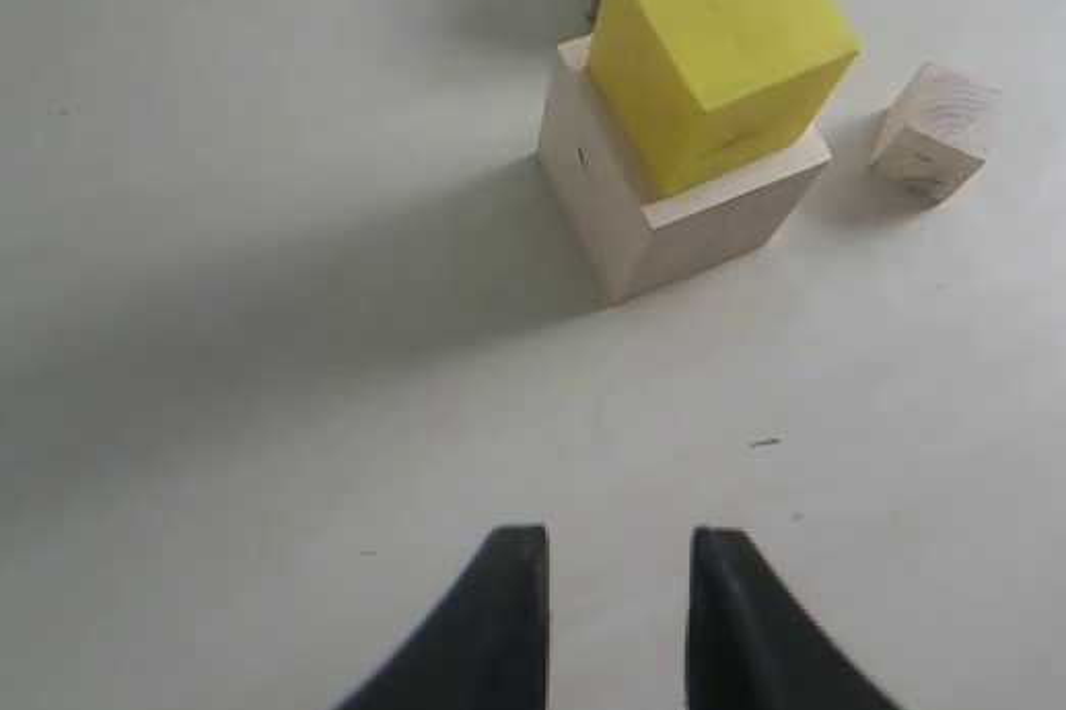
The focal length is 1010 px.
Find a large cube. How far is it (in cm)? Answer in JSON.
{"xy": [649, 239], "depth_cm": 36.6}
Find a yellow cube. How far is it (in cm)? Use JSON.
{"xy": [721, 48], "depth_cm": 31.3}
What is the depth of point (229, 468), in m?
0.382
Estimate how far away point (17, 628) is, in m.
0.352
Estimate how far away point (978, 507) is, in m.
0.426
